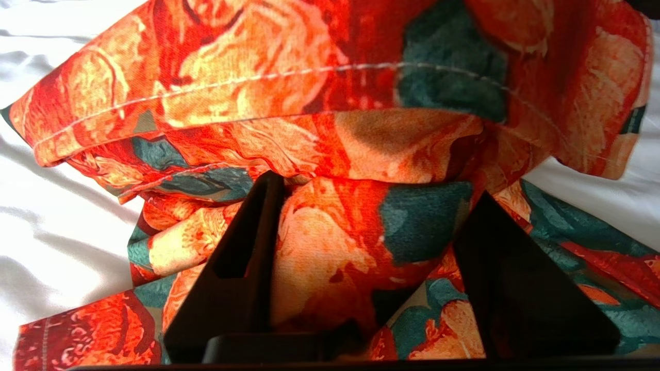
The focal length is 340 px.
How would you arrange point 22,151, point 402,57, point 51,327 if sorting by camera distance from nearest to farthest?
point 402,57
point 51,327
point 22,151

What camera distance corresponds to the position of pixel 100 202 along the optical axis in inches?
8.82

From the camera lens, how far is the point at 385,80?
0.062 metres

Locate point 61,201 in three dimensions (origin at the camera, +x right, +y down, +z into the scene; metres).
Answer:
(-0.181, 0.008, 0.224)

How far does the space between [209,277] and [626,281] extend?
23.5 centimetres

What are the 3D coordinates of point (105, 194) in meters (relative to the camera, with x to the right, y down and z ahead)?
(-0.154, 0.002, 0.227)

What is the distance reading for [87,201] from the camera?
0.735 feet

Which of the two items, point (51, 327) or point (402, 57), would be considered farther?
point (51, 327)

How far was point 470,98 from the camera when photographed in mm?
63

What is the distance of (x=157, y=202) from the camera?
200mm

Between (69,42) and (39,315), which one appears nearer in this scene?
(39,315)

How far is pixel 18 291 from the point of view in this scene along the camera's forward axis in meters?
0.196

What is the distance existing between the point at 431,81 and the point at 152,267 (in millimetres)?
191

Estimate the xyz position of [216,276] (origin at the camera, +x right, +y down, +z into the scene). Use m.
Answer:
(-0.029, 0.022, 0.084)

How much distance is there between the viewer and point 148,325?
17.9 cm

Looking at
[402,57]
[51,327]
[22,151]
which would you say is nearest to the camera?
[402,57]

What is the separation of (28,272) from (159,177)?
13.6 centimetres

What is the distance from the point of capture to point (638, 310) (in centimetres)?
18.5

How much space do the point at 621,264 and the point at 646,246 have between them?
0.90 inches

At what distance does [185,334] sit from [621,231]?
0.270 metres

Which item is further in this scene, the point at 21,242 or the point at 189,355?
the point at 21,242

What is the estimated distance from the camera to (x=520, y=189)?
0.715 feet

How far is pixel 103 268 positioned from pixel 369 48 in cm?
21.5
